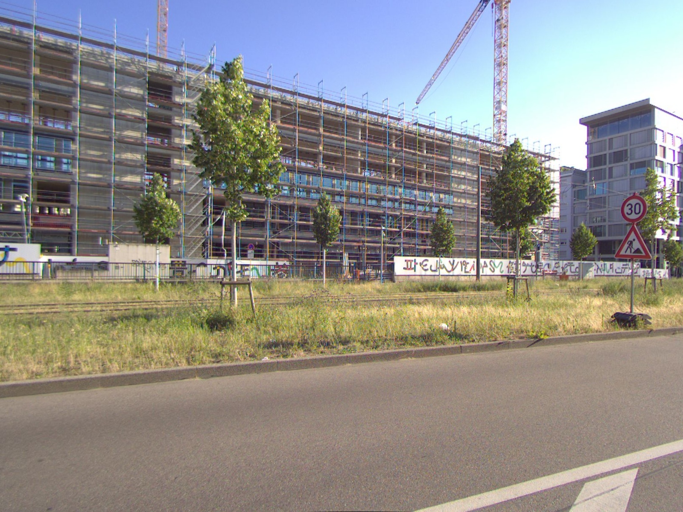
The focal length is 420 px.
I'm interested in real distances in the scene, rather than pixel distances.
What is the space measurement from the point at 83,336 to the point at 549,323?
344 inches

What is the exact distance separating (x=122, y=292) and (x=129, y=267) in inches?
713

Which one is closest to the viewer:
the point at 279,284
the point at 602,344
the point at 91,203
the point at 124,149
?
the point at 602,344

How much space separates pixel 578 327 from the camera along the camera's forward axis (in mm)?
8245

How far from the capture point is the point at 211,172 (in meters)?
9.55

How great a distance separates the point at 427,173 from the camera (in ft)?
214

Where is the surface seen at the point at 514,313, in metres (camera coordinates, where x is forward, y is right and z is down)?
(10.75, 4.54, 1.45)

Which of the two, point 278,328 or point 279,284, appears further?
point 279,284

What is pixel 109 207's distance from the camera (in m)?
38.9

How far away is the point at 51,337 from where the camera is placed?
7.21 m

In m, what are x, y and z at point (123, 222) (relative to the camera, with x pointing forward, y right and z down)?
(40.31, -20.21, -3.03)

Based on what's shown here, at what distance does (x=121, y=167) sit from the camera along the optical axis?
40265 mm

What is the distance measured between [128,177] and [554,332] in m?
41.5

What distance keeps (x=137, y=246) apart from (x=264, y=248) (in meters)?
16.6

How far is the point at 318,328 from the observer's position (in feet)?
26.7

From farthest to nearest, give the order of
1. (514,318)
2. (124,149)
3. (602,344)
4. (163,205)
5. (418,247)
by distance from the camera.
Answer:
(418,247), (124,149), (163,205), (514,318), (602,344)

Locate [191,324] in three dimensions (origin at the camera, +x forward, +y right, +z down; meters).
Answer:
(8.46, -2.96, 1.30)

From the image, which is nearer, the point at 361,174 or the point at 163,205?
the point at 163,205

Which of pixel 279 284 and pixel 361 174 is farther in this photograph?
pixel 361 174

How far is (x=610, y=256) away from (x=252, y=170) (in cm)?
833

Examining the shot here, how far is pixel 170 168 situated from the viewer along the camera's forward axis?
139ft

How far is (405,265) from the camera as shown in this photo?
1894 inches

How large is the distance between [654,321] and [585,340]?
2875 mm
